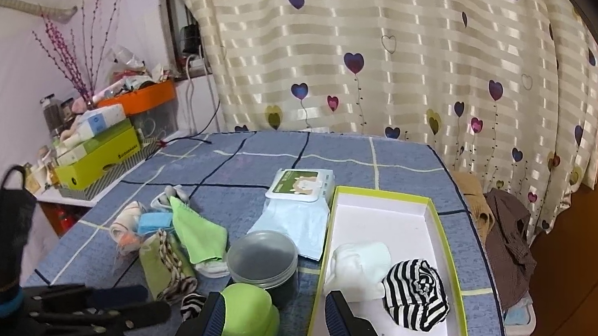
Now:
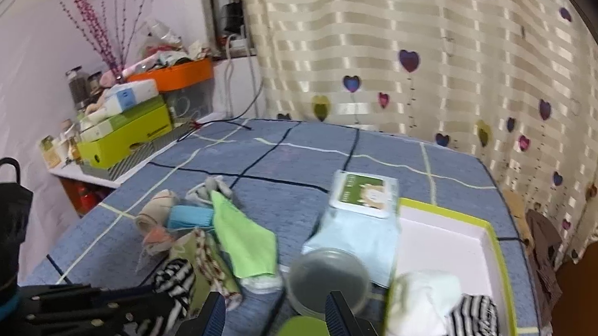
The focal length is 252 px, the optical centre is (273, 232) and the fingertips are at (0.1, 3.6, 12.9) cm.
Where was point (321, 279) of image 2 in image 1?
[255, 255]
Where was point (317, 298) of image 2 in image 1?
[252, 270]
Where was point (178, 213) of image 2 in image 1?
[145, 219]
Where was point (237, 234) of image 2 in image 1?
[192, 230]
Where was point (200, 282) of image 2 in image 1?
[162, 270]
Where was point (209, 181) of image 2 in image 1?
[168, 189]
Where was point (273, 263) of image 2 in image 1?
[221, 250]
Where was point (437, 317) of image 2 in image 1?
[369, 282]
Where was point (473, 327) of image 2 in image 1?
[410, 289]
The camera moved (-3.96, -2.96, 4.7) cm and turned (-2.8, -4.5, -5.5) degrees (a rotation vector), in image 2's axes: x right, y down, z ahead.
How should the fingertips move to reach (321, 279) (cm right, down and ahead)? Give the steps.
In image 1: (255, 255)
Lens distortion: small
Corrected for the turn = (255, 255) rotated by (2.8, 4.5, 5.5) degrees = (273, 242)
Disparity in x = 273 − 321 = -48 px
Pixels from centre = 273 − 273 = 0 px
Depth = (focal length × move right − pixels from centre × move ahead) ÷ disparity = (252 × (-3.96) − 0 × 4.7) ÷ (-48) = (-997.92 − 0) ÷ (-48) = -997.92 ÷ (-48) = 20.8 cm
Right of the camera ≈ 4.1 cm
Down from the camera ≈ 4.0 cm
Offset = (right, down, depth) − fingertips = (4.1, 4.0, 20.8) − (0.1, 3.6, 12.9) = (4.0, 0.4, 7.9) cm
Between the fingers? no
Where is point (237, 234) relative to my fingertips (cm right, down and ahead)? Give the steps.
In image 1: (192, 230)
Lens distortion: too large to triangulate
Depth ≈ 26.8 cm
Right of the camera = (x − centre x) × depth ÷ focal length = (237 − 273) × 26.8 ÷ 252 = -3.8 cm
Down from the camera = (y − centre y) × depth ÷ focal length = (234 − 232) × 26.8 ÷ 252 = 0.2 cm
Offset = (right, down, depth) − fingertips = (-3.8, 0.2, 26.8) − (0.1, 3.6, 12.9) = (-3.9, -3.4, 13.9) cm
Between the fingers? no
